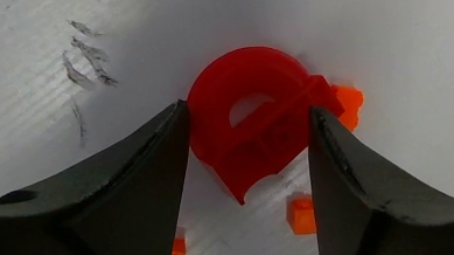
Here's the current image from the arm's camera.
If the camera rolled a full turn around its lens axis, which side of the image would the small orange brick at x=301, y=215 be on, left or right?
Answer:
right
Viewed in portrait after an anticlockwise quarter-turn, does the small orange brick at x=301, y=215 lie toward the top or bottom?
Answer:
top
